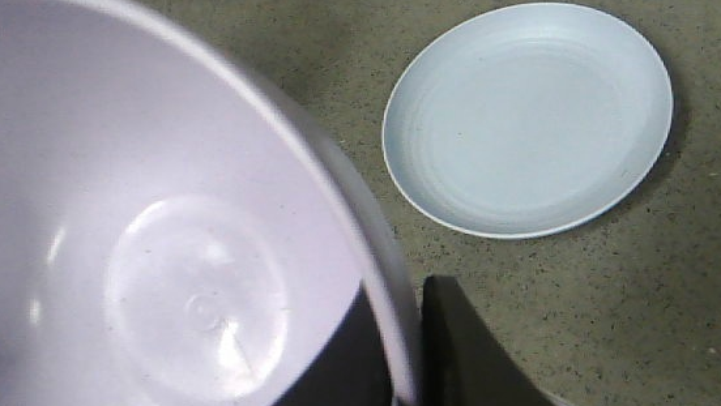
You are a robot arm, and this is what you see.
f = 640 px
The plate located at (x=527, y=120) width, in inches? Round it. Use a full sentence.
To fit around the plate located at (x=527, y=120), the fingers should spread 9 in.

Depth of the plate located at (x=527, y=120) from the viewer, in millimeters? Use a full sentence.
Measured from the camera, the plate located at (x=527, y=120) is 522 mm away.

